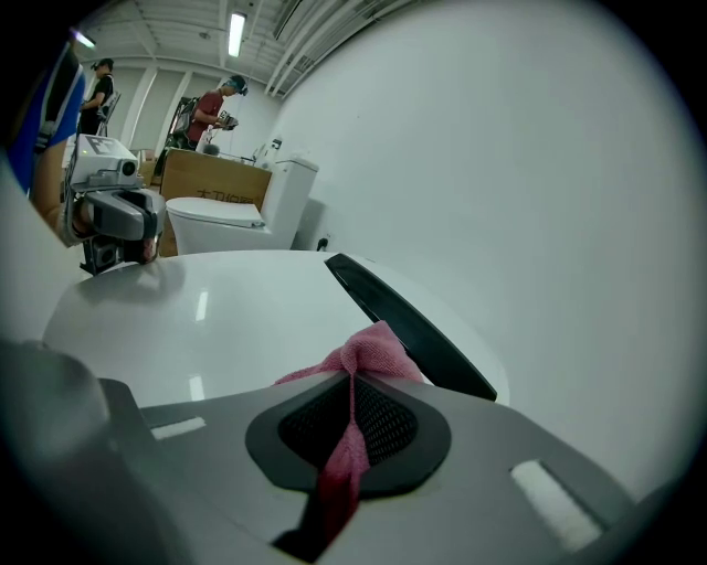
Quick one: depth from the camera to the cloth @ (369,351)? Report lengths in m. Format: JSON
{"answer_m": 0.106}
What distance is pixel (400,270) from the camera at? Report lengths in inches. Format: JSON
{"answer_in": 18.8}
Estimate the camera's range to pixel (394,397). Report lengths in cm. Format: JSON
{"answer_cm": 6.8}
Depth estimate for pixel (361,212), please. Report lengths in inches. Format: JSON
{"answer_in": 23.0}
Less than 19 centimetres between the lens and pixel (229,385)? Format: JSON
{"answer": true}
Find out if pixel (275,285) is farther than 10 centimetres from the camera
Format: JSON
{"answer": true}
